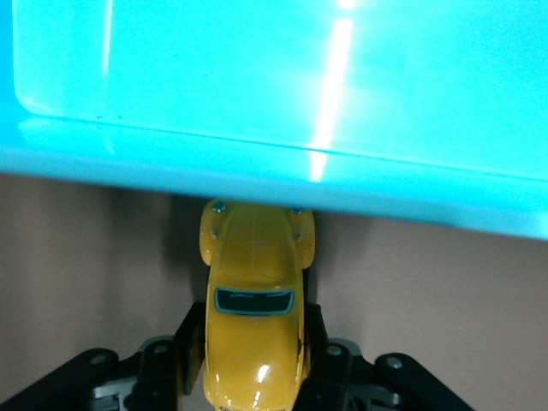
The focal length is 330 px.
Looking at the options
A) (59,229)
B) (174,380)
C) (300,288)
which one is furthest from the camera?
(59,229)

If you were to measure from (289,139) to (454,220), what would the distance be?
0.278ft

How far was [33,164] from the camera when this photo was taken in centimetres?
14.4

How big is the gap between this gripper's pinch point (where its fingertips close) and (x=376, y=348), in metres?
0.063

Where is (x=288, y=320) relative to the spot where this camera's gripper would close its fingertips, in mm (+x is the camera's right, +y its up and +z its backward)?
(15, 20, 40)

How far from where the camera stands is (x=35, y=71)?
139 mm

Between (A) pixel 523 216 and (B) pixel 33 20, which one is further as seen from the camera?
(A) pixel 523 216

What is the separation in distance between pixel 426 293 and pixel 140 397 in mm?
137

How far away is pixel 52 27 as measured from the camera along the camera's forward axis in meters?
0.135

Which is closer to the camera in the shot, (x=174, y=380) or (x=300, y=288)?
(x=174, y=380)

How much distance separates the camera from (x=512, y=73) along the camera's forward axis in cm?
14.7

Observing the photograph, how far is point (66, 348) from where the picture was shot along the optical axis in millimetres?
165

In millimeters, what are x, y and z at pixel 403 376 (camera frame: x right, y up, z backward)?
(39, -51, -101)

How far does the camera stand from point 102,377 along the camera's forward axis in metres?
0.102

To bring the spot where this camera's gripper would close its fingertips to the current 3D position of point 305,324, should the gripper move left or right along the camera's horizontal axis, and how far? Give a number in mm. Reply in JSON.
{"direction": "right", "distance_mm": 23}

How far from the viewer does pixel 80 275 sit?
0.522 feet

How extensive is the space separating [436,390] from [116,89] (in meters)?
0.164

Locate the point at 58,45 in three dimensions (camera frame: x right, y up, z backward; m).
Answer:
(-0.091, 0.068, -0.138)

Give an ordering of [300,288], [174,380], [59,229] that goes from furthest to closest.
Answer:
[59,229], [300,288], [174,380]

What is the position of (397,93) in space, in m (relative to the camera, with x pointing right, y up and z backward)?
(0.054, 0.052, -0.148)

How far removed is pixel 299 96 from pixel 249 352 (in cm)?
10.7

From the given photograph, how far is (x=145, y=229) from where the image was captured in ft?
0.516

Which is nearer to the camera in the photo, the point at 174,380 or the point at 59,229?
the point at 174,380

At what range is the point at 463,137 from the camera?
0.152m

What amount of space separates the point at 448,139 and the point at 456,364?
0.381 ft

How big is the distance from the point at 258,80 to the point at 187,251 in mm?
86
